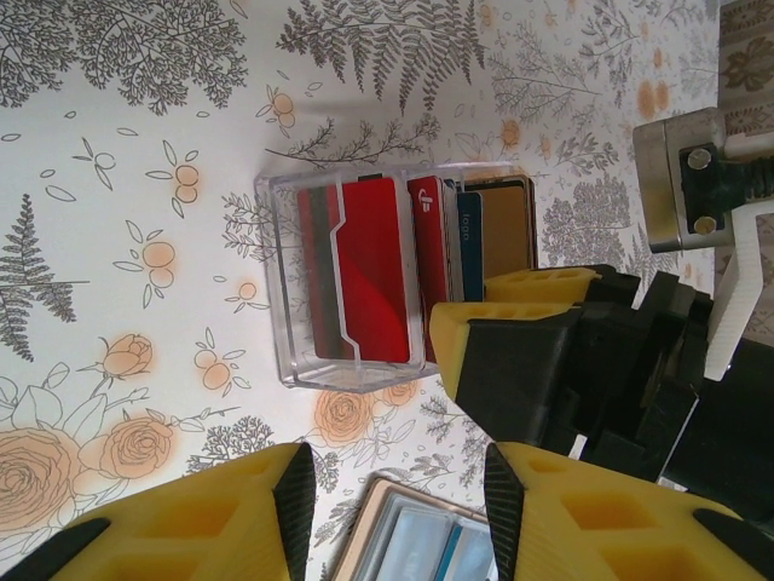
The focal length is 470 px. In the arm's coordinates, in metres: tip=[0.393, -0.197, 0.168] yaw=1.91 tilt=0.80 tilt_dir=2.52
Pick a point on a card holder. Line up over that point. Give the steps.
Card holder: pixel (417, 551)
Where the gripper would land: (181, 364)
Error right in the image ≈ 0.132 m
Error up in the image ≈ -0.134 m
Image right, in the arm's axes = (cos(yaw), sin(yaw)) = (cos(1.91), sin(1.91)) = (-0.333, 0.943)
Image up, in the arm's axes = (-sin(yaw), cos(yaw)) = (-0.943, -0.333)
Move = error right * image right + error up * image up = 0.132 * (-0.333, 0.943) + (-0.134) * (-0.943, -0.333) = (0.082, 0.169) m
New position = tip + move = (0.393, -0.197) + (0.082, 0.169) = (0.475, -0.028) m
Distance to move = sqrt(0.082^2 + 0.169^2) = 0.188 m
Lined up already (within 0.02 m)? 0.188 >= 0.02, so no
